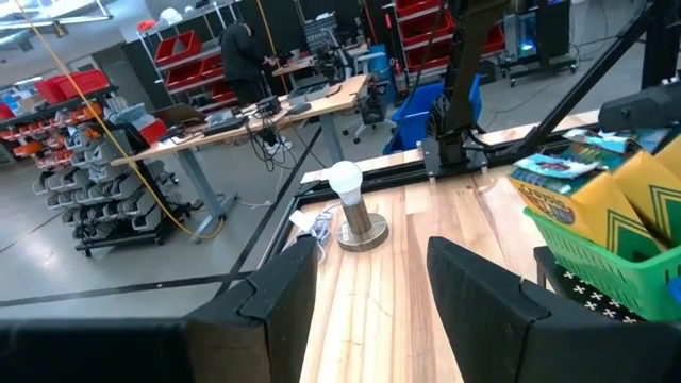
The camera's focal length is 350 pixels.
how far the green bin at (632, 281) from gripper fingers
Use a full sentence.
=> Measured at the fingertips, my distance to the green bin at (632, 281) is 20.5 cm.
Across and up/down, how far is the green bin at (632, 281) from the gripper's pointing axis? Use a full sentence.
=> In the gripper's own frame, pointing the fingers straight at the green bin at (632, 281) calls for a shift of 17.2 cm right and 6.9 cm down.
